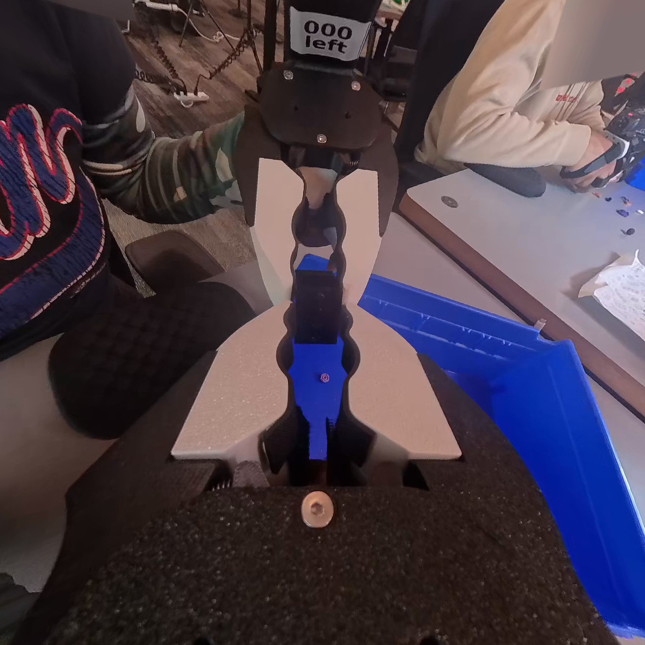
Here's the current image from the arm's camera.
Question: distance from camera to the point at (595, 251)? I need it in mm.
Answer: Depth: 532 millimeters.

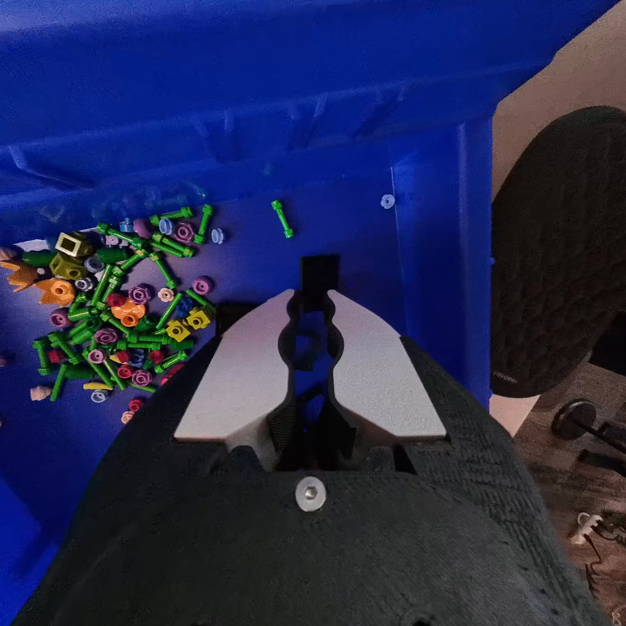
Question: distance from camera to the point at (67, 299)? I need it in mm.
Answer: Depth: 128 millimeters.

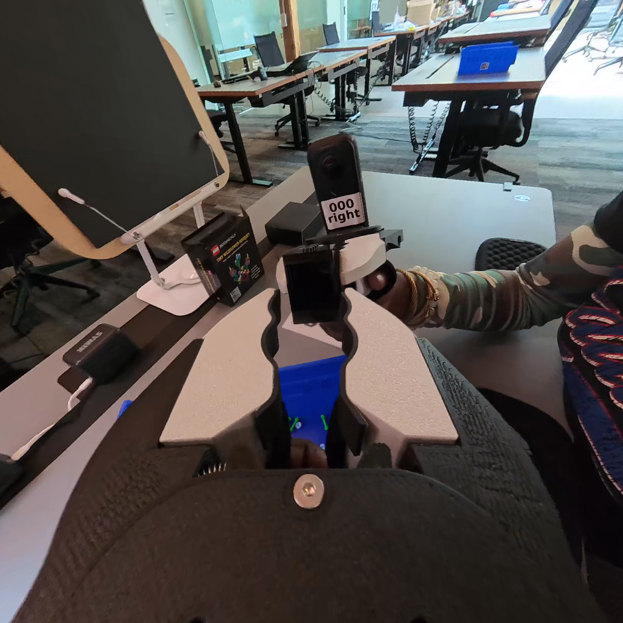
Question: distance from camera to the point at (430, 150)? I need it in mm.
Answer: Depth: 2699 millimeters.

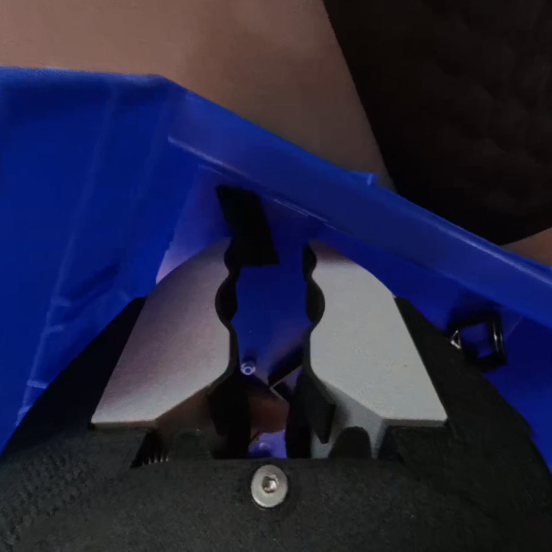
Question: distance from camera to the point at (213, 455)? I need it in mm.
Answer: Depth: 166 millimeters.

